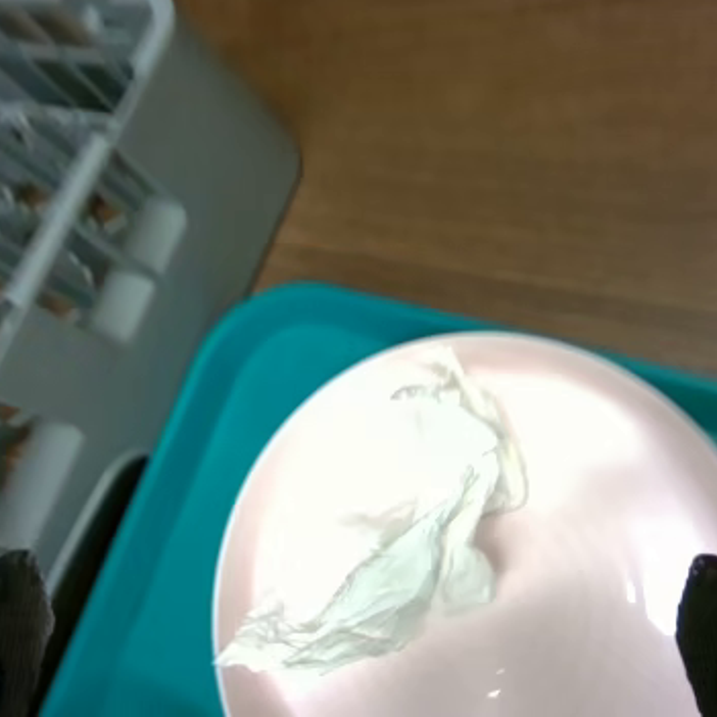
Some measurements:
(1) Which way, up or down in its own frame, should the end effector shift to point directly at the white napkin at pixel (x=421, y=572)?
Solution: down
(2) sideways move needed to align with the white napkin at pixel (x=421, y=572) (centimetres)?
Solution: right: 2.1
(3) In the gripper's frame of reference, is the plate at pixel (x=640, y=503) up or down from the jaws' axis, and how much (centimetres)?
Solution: down: 6.9
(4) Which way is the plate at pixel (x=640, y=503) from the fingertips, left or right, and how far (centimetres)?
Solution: right: 9.3
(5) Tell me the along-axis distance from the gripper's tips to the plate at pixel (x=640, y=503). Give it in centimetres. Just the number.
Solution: 10.8
